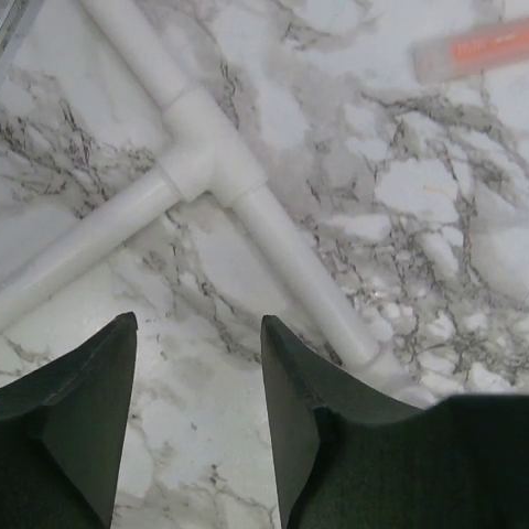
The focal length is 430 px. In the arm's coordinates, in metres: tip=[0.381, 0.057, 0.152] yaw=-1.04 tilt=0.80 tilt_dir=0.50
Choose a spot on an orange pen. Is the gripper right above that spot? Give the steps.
Orange pen: at (483, 49)
Spot straight below the gripper: (202, 282)
Error right in the image ≈ 0.170 m
Error up in the image ≈ 0.144 m
Image right, in the arm's axes = (cos(yaw), sin(yaw)) = (cos(-1.04), sin(-1.04)) = (0.506, -0.862)
Image up, in the arm's axes = (-sin(yaw), cos(yaw)) = (0.862, 0.506)
Move = error right × image right + error up × image up = 0.170 × (0.506, -0.862) + 0.144 × (0.862, 0.506) = (0.210, -0.074) m
Target = tip + move = (0.381, 0.057) + (0.210, -0.074) = (0.591, -0.017) m
Length of the move = √(0.210² + (-0.074)²) = 0.223 m
Lined up (within 0.02 m)? 0.223 ≥ 0.02, so no
